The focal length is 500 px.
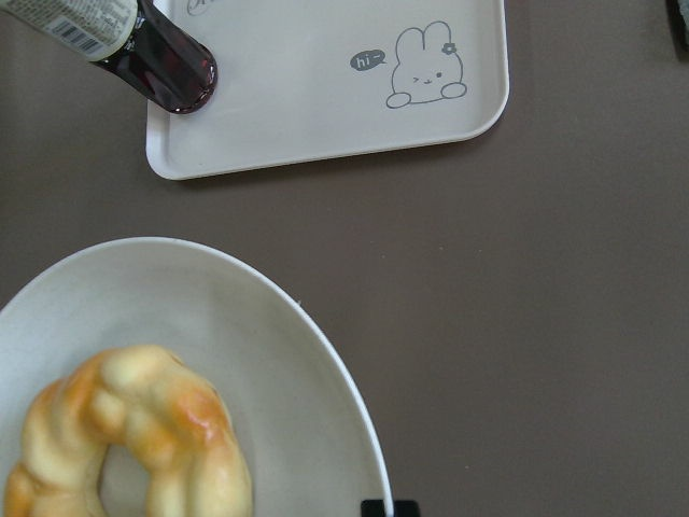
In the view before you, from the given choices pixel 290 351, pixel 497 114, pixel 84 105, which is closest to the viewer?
pixel 290 351

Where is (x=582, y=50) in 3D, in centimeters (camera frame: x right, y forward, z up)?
(16.1, 33.8, 14.1)

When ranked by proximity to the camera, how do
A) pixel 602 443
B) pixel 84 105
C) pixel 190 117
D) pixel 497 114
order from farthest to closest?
pixel 84 105, pixel 190 117, pixel 497 114, pixel 602 443

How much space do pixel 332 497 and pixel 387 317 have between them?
0.191 metres

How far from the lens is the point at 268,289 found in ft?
0.629

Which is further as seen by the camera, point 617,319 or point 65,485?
point 617,319

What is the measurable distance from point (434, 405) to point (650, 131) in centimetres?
22.7

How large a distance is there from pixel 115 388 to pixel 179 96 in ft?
0.967

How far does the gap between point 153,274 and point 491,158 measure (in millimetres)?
243

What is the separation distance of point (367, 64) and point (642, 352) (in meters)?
0.280

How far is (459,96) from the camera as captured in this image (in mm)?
361

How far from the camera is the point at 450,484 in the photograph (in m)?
0.331

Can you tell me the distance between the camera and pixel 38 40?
0.529m

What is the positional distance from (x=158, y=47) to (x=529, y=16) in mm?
270

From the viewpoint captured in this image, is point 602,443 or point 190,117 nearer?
point 602,443

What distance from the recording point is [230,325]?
203 millimetres

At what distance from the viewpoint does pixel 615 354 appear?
1.010ft

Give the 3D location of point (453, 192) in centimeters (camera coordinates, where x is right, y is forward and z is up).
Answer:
(7.7, 35.5, 4.6)

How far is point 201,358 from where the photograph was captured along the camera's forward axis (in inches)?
8.27

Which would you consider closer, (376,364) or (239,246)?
(376,364)

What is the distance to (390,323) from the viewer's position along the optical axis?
35.9 centimetres

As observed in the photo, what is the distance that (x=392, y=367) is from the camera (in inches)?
13.95

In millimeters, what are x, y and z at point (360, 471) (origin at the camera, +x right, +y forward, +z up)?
(5, 173, -74)
